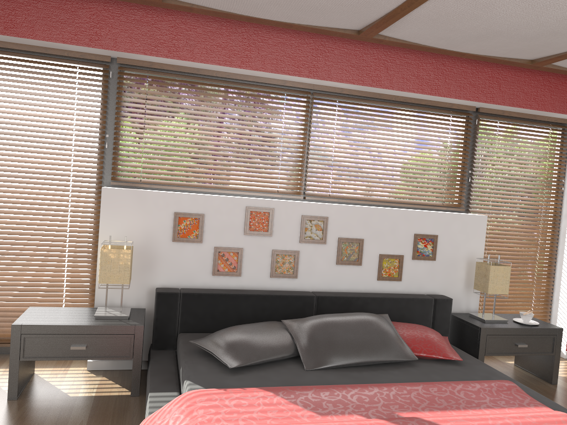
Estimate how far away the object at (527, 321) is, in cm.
369.5
